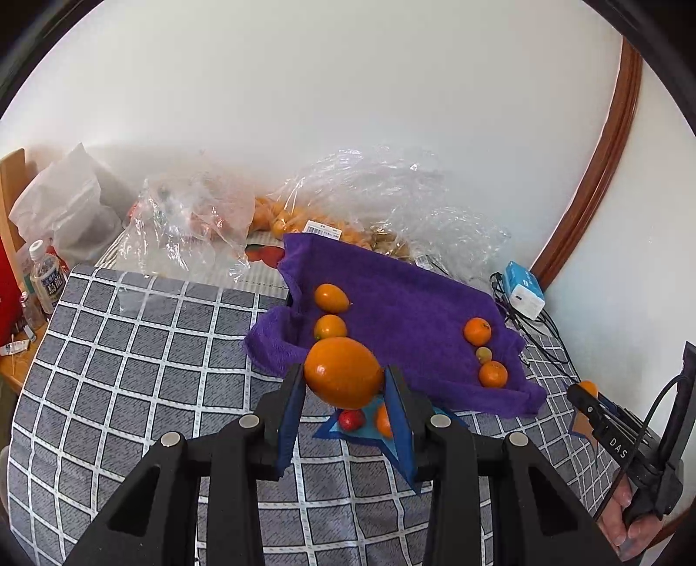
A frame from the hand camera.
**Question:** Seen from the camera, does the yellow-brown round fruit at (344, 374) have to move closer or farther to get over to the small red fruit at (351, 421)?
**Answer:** Farther.

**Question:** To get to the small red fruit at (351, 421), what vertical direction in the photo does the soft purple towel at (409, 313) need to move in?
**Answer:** Down.

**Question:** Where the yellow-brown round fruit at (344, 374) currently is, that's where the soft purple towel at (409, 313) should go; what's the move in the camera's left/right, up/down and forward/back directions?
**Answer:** 3.6 in to the left, then 0.6 in down, then 10.1 in back.

